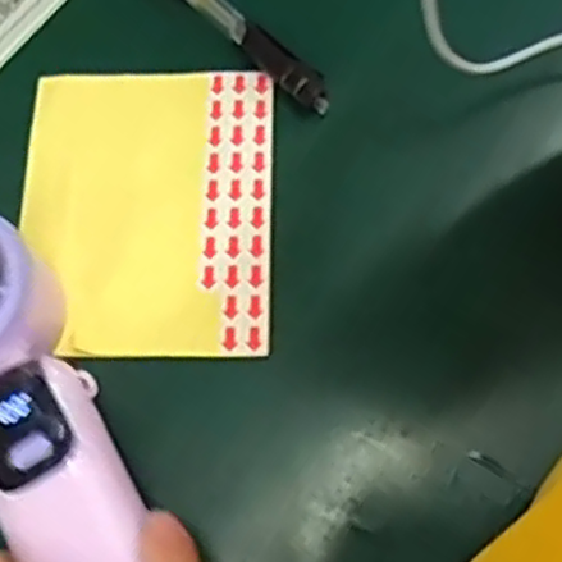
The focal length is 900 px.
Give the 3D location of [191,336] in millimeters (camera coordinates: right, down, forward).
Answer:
(-34, 21, 337)

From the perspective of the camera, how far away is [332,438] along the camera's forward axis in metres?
0.487

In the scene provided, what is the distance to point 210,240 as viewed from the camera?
0.349m

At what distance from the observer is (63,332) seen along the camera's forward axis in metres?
0.338

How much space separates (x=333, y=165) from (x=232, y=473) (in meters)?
0.170

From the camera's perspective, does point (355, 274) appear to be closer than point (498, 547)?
No

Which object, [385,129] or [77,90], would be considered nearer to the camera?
[77,90]

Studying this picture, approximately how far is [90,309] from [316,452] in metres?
0.189

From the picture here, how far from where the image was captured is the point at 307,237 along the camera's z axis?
469 millimetres

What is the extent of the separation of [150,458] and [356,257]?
0.491 feet

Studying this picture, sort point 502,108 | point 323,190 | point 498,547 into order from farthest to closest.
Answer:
point 323,190 → point 502,108 → point 498,547

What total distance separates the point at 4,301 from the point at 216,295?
0.083 m

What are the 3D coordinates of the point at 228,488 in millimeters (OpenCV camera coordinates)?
(-28, 108, 478)

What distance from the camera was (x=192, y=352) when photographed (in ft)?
1.099

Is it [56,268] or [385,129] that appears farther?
[385,129]

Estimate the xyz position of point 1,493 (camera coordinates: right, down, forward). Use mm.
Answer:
(-89, 68, 287)

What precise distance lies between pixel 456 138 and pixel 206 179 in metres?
0.133

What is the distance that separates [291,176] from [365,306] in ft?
0.262

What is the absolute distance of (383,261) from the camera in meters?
0.465

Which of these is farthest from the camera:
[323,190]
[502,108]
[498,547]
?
[323,190]

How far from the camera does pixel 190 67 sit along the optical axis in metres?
0.378

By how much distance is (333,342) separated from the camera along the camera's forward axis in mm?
484

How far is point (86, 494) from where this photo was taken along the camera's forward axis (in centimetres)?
28.6
